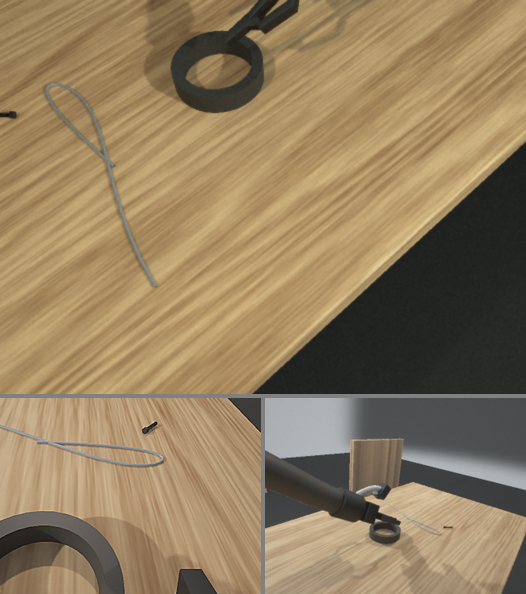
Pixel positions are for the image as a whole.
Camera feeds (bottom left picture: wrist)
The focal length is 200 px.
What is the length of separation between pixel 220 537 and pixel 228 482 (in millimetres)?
87

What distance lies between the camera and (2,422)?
8.56 inches

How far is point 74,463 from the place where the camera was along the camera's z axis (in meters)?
0.208

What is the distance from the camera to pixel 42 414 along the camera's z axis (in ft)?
0.801

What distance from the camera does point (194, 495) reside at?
226 mm

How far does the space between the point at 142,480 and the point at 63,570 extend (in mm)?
119

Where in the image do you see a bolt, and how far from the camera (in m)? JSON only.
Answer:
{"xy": [149, 427], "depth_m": 0.278}

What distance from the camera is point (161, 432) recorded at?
0.290 m

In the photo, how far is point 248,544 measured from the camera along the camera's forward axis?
203mm

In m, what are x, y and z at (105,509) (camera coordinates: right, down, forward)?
(-0.023, 0.012, 0.183)

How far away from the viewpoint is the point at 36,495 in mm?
173

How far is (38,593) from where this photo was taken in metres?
0.130

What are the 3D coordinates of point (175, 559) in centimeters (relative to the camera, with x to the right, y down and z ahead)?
(3.6, 5.2, 17.2)
